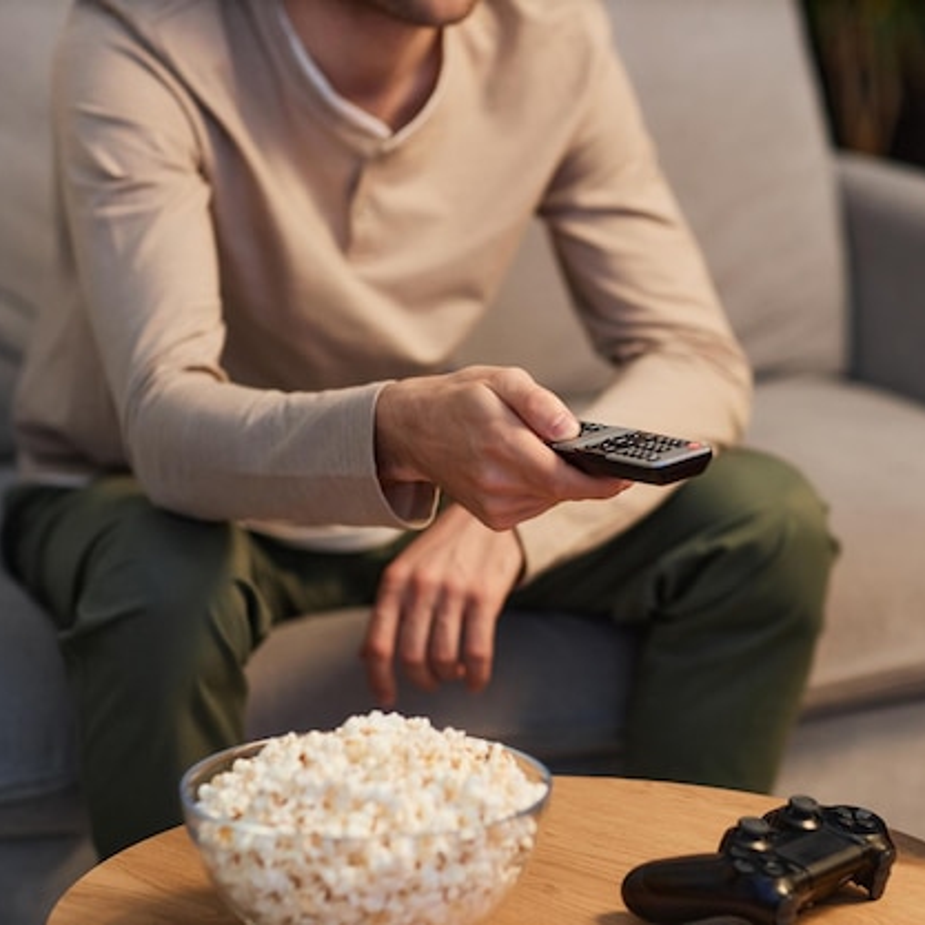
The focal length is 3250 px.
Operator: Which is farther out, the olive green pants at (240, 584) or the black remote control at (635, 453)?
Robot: The olive green pants
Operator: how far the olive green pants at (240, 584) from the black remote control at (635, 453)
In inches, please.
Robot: About 19 in
